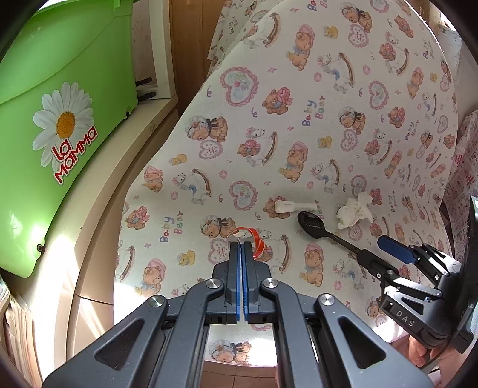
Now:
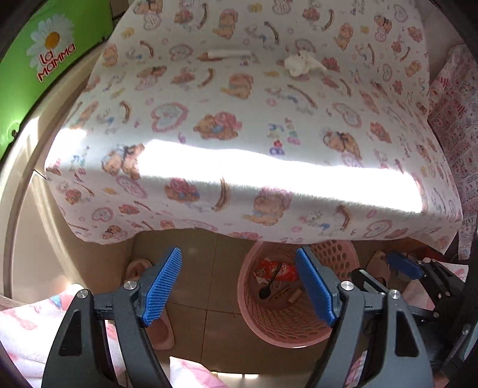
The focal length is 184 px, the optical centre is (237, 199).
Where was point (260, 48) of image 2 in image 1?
[321, 191]
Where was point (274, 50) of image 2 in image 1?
[333, 192]
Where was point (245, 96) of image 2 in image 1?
[320, 282]
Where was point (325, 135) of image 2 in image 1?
[369, 305]
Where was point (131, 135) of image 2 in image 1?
[233, 331]
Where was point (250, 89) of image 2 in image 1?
[322, 271]
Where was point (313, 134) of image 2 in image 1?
[361, 309]
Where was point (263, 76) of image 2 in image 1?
[329, 245]
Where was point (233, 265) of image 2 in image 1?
hidden
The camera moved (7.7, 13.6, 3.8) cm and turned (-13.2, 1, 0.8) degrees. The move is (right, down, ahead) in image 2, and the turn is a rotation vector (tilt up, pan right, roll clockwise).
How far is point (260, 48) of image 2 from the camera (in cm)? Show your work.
In image 1: (321, 191)
Lens distortion: too large to triangulate
Estimated depth ≈ 18.0 cm
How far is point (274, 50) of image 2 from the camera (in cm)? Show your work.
In image 1: (333, 192)
Lens distortion: too large to triangulate
Estimated depth ≈ 18.2 cm
